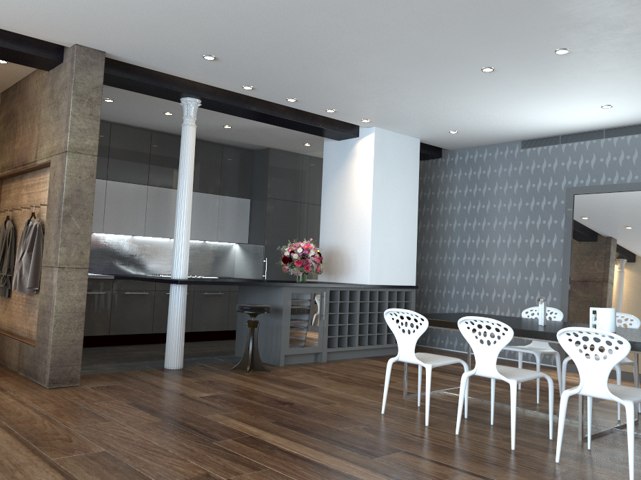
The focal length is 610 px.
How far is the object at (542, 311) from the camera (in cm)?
498.1
